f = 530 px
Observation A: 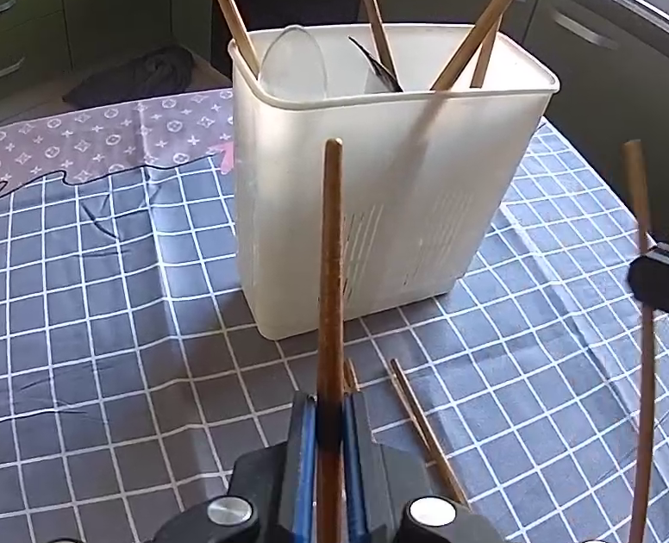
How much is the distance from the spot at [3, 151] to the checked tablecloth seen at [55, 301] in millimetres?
180 mm

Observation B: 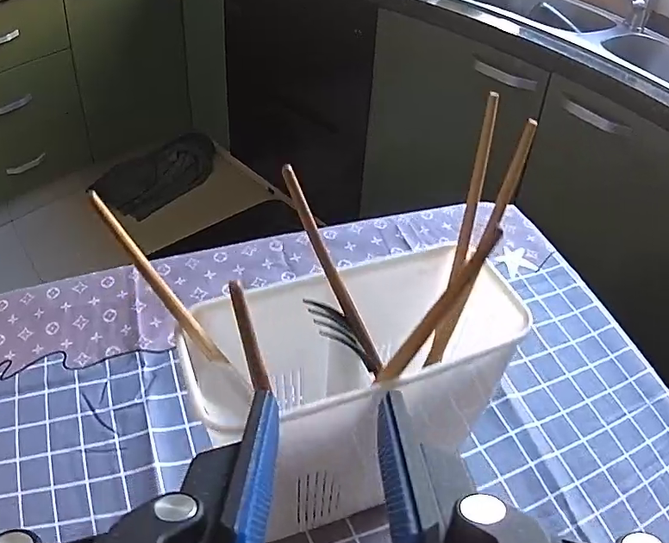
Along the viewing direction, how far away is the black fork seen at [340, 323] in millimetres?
234 mm

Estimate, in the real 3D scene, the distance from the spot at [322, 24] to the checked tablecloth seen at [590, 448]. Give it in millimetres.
1072 mm

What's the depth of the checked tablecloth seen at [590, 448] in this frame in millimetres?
339 mm

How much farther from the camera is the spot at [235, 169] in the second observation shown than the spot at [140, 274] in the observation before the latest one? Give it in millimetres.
1547 mm

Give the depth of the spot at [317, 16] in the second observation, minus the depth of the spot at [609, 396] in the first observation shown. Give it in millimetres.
824 mm

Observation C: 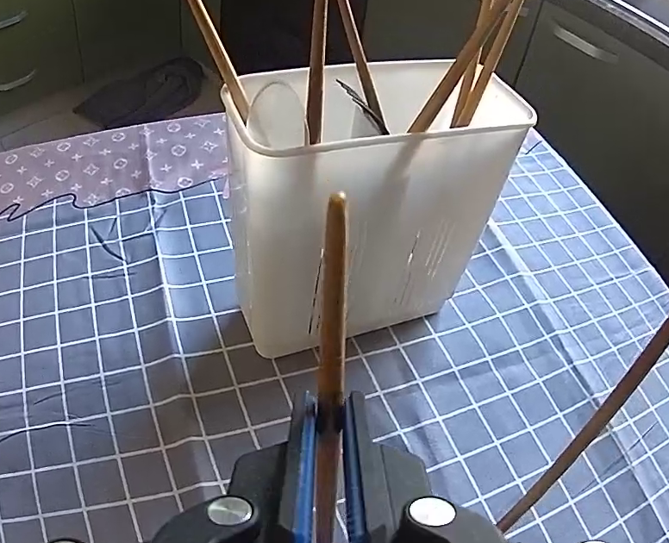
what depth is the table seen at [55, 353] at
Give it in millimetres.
295 mm

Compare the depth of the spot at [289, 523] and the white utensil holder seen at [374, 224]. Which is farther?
the white utensil holder seen at [374, 224]

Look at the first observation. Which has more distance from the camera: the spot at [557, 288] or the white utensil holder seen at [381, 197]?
the spot at [557, 288]

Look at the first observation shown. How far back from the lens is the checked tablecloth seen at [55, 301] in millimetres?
289 mm

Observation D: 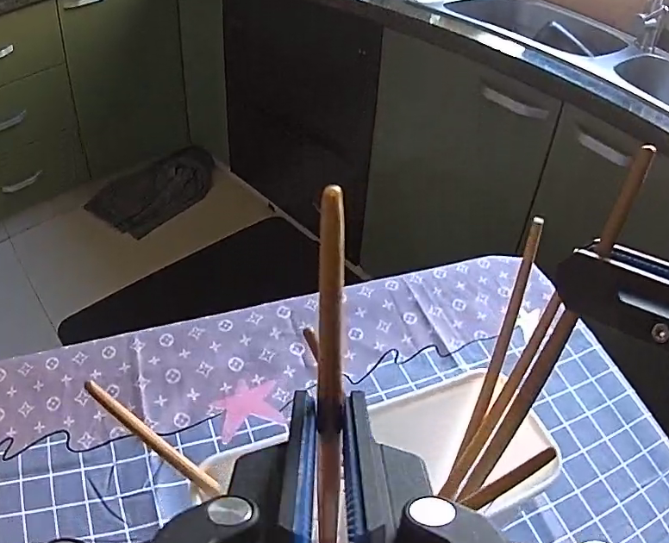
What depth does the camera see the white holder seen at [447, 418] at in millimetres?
226 mm

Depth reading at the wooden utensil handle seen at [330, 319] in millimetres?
119 mm

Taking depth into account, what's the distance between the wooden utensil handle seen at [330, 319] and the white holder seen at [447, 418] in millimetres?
130 mm

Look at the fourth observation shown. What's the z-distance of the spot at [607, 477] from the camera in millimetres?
347 mm

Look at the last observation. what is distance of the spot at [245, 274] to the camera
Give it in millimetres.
1493 mm

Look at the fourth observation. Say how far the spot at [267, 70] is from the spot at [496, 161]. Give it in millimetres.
703 mm

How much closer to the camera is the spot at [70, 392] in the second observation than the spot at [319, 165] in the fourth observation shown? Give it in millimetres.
998 mm

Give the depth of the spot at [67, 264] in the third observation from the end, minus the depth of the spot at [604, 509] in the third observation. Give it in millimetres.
1189 mm

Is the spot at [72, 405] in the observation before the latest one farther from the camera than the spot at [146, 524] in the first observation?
yes

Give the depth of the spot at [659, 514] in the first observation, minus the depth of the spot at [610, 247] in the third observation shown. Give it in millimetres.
-175 mm

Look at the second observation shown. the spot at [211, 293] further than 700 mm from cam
no

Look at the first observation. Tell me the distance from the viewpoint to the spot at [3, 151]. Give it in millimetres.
372 mm

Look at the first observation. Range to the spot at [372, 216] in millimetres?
236 mm

